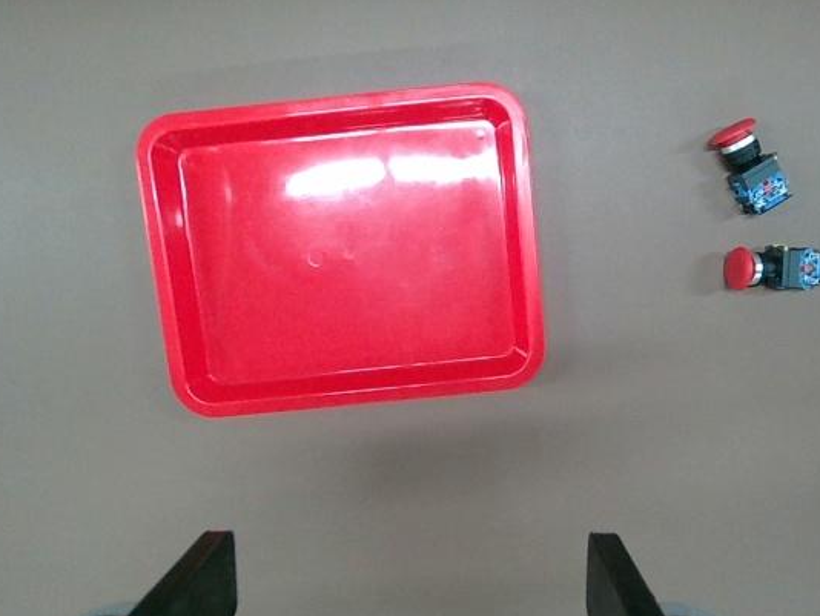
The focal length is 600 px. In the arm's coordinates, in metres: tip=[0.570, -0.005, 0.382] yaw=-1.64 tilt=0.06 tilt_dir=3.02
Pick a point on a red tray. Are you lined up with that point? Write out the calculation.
Red tray: at (346, 252)
Going straight down, the gripper lands at: (440, 325)
Error right in the image ~ -0.084 m
Error up in the image ~ 0.067 m
Image right, in the arm's axes = (cos(yaw), sin(yaw)) = (cos(-1.64), sin(-1.64)) = (-0.069, -0.998)
Image up, in the arm's axes = (-sin(yaw), cos(yaw)) = (0.998, -0.069)
Move = error right * image right + error up * image up = -0.084 * (-0.069, -0.998) + 0.067 * (0.998, -0.069) = (0.073, 0.079) m
New position = tip + move = (0.570, -0.005) + (0.073, 0.079) = (0.643, 0.074) m
Length of the move = sqrt(0.073**2 + 0.079**2) = 0.108 m
Lined up (within 0.02 m)? 0.108 >= 0.02, so no
